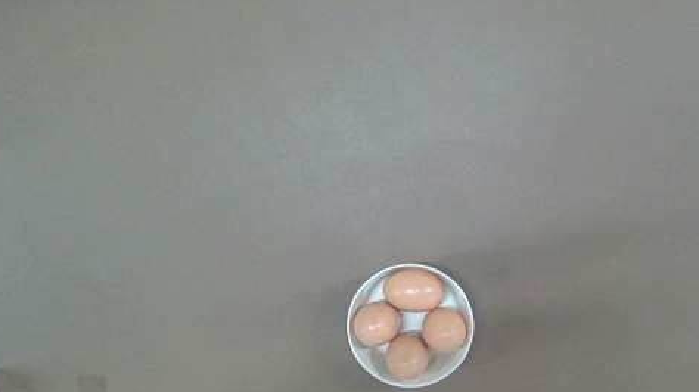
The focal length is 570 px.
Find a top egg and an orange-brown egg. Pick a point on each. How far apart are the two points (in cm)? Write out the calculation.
Top egg: at (413, 289), depth ≈ 53.6 cm
Orange-brown egg: at (406, 358), depth ≈ 53.6 cm
Offset in the image plane ≈ 6.5 cm
Depth offset = 53.6 − 53.6 = 0.0 cm
Total distance = √(offset in the image plane² + depth offset²) = √(6.5² + 0.0²) = 6.5 cm
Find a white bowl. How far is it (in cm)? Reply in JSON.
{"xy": [443, 366], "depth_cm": 54.8}
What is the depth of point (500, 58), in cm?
55.2
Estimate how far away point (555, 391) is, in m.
0.595
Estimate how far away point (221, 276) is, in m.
0.576
